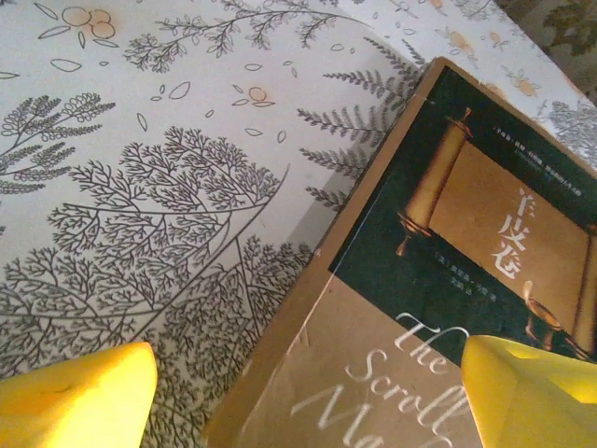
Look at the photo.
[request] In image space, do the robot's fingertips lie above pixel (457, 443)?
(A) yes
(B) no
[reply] A
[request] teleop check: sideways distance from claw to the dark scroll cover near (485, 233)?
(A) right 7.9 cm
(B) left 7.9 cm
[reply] A
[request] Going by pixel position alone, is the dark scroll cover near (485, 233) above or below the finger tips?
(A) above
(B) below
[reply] A
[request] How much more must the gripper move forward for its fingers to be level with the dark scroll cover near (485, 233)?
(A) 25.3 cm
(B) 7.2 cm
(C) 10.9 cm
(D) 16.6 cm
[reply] B
